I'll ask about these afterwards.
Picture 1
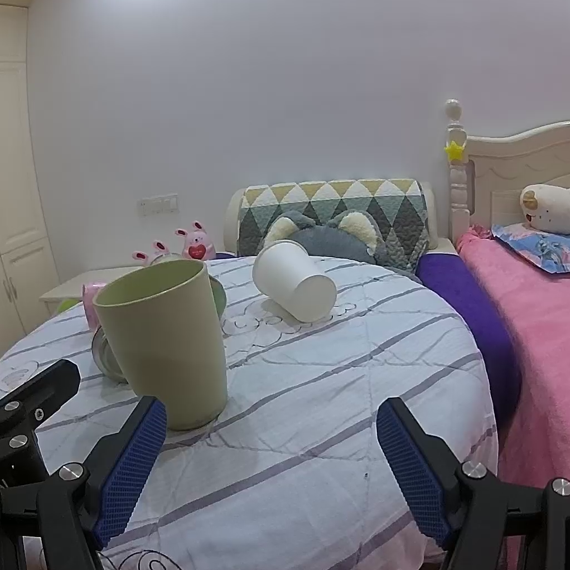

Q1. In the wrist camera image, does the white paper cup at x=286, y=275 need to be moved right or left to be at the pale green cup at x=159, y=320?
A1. left

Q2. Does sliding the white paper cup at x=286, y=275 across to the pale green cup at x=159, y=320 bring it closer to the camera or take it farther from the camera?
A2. closer

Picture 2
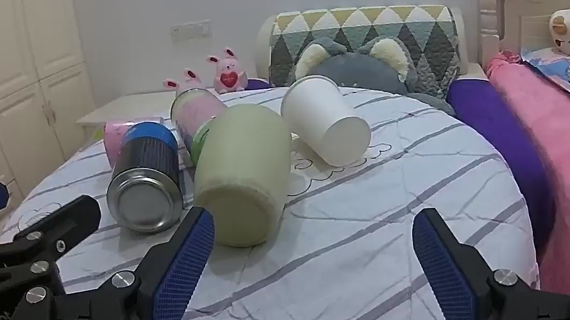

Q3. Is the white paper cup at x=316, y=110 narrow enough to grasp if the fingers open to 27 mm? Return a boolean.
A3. false

